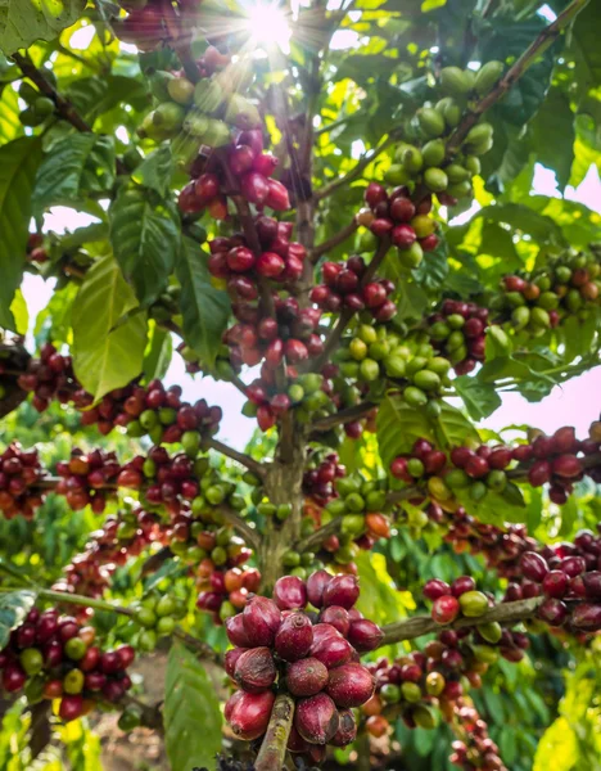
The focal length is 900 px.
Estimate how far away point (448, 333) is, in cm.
51.7
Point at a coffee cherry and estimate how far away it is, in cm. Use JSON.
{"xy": [316, 718], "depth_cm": 26.9}
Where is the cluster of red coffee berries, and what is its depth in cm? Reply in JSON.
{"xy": [302, 661], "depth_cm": 27.9}
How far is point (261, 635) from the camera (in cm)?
28.9
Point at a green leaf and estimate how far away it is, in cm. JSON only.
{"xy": [100, 334], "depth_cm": 51.1}
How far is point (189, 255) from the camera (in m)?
0.480
